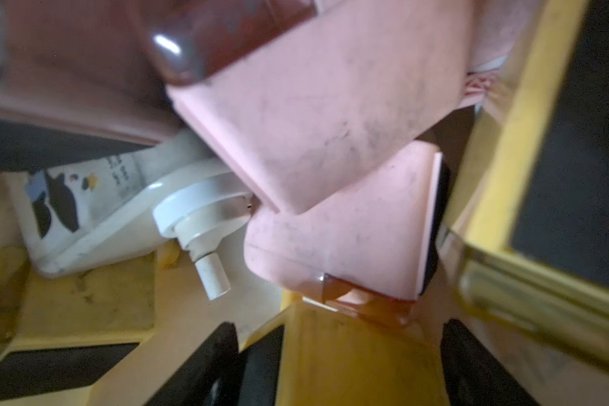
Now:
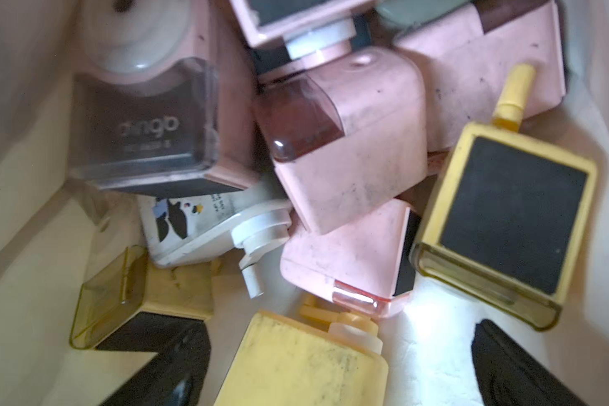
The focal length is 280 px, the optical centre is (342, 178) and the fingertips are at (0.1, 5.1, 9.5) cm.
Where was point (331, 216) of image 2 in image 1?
[310, 183]
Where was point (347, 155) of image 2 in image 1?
[327, 62]
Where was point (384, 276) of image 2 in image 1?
[405, 266]
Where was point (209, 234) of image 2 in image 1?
[114, 221]
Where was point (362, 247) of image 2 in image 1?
[366, 222]
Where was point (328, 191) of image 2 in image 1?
[297, 141]
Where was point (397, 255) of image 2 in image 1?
[424, 230]
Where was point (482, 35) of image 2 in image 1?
out of view
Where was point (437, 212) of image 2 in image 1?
[501, 173]
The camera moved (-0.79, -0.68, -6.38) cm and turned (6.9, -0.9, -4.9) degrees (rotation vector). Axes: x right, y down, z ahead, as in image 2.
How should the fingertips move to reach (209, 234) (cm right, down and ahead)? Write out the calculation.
Same point in image 1: (114, 221)
Lens distortion: small
With the camera's turn undone = (114, 221) rotated by (-6.9, 0.9, 4.9) degrees = (112, 236)
Parallax in x = 112 - 209 = -97 px
Pixels from centre = 112 - 342 = -230 px
Depth = (focal length · move right - pixels from centre · move ahead) / parallax = (280 · (-0.79) - (-230) · (-6.38)) / (-97) = (-221.2 - 1467.4) / (-97) = -1688.6 / (-97) = 17.4 cm
Right of the camera ≈ -8.3 cm
Down from the camera ≈ 3.2 cm
Offset = (right, down, depth) - fingertips = (-8.3, 3.2, 17.4) - (0.1, 5.1, 9.5) = (-8.4, -1.9, 7.9) cm
Would closing now pinch that exact spot? no
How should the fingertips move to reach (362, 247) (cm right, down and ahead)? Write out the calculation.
Same point in image 1: (366, 222)
Lens distortion: small, but non-square pixels can throw off triangulation
Estimated depth ≈ 16.3 cm
Right of the camera ≈ 1.1 cm
Down from the camera ≈ 3.7 cm
Offset = (right, down, depth) - fingertips = (1.1, 3.7, 16.3) - (0.1, 5.1, 9.5) = (1.0, -1.4, 6.8) cm
Would closing now pinch that exact spot? no
